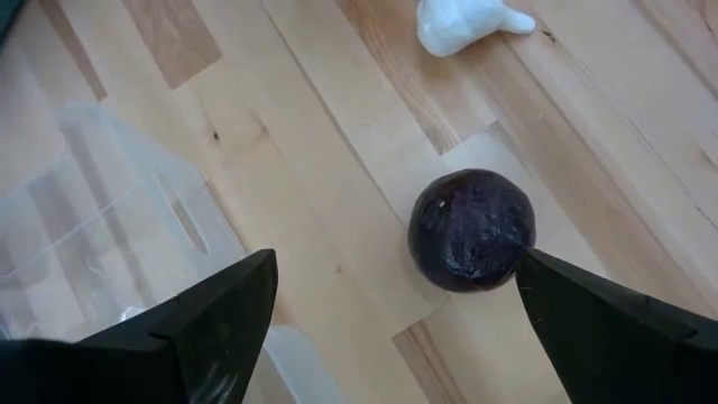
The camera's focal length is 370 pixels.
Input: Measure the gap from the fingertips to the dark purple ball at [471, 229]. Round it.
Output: roughly 8 centimeters
